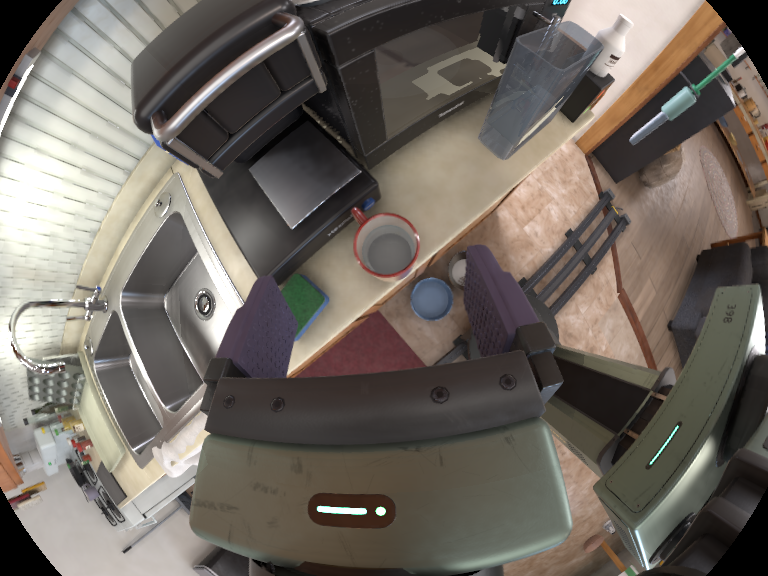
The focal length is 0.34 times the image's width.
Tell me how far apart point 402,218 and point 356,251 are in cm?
6.8

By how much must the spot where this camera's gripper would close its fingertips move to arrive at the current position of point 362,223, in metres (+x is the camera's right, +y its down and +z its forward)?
(-0.020, -0.079, 0.179)

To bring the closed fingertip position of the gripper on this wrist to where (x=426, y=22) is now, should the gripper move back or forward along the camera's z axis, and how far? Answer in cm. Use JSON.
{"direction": "forward", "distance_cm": 3.6}

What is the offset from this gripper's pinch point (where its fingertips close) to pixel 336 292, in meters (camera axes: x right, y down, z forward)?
(-0.069, 0.007, 0.275)

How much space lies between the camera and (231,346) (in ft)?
0.290

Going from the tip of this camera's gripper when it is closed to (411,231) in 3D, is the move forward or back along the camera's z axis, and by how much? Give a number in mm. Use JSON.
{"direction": "forward", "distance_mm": 185}

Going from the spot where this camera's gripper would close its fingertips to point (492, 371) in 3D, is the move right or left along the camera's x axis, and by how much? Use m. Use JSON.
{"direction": "right", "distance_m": 0.034}

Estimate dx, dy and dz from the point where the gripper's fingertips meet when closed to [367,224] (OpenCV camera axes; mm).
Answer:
(-14, -79, 184)

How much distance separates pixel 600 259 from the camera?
1.143 metres

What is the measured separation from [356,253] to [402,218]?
70 mm

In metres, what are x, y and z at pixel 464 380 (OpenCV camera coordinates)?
(0.020, 0.023, 0.061)

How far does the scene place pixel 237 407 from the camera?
0.062 metres

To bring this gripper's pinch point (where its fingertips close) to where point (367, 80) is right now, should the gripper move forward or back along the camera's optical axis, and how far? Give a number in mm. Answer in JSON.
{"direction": "forward", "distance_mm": 83}

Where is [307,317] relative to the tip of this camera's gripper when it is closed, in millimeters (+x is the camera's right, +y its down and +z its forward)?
(-108, 43, 244)

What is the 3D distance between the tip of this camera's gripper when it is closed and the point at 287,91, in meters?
0.186

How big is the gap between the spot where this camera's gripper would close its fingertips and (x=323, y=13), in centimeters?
25.4

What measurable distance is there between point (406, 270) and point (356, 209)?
0.105 m

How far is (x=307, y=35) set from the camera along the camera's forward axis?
122 millimetres

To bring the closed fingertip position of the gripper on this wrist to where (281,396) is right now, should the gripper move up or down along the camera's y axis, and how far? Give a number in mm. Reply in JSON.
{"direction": "down", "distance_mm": 30}

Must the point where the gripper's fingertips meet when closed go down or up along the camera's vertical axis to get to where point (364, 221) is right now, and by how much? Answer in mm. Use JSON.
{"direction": "up", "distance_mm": 82}
